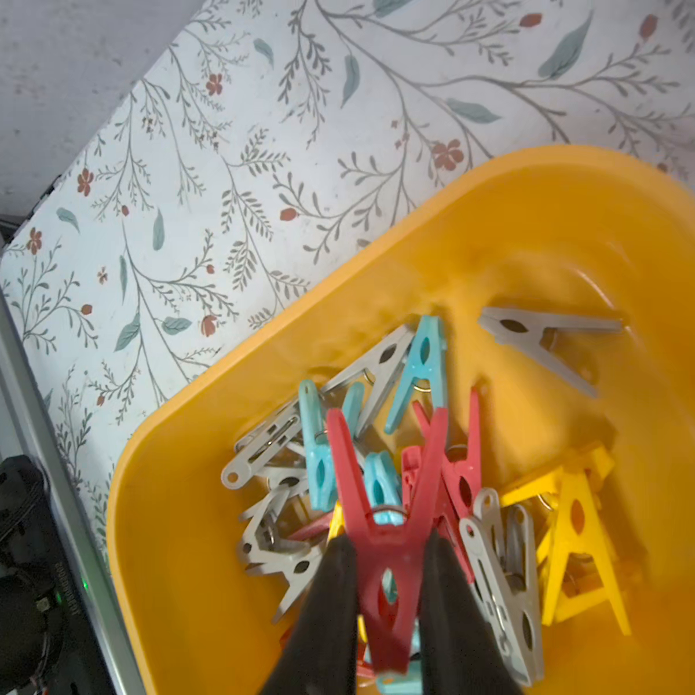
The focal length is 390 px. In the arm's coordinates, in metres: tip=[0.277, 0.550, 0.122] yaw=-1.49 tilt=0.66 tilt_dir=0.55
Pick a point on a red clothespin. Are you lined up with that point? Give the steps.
Red clothespin: pixel (387, 542)
Spot straight below the gripper: (390, 563)
Gap right in the image ≈ 0.002 m
Gap up in the image ≈ 0.008 m
Image right, in the arm's axes = (cos(yaw), sin(yaw)) = (cos(-1.49), sin(-1.49)) = (0.081, -0.997)
Image up, in the arm's axes = (-sin(yaw), cos(yaw)) = (0.997, 0.081)
Move = gap right × image right + gap up × image up = 0.002 × (0.081, -0.997) + 0.008 × (0.997, 0.081) = (0.008, -0.001) m
Goal = tip + move = (0.277, 0.550) + (0.008, -0.001) = (0.285, 0.549) m
Distance to move = √(0.008² + (-0.001)²) = 0.008 m
Lined up (within 0.02 m)? 0.008 < 0.02, so yes
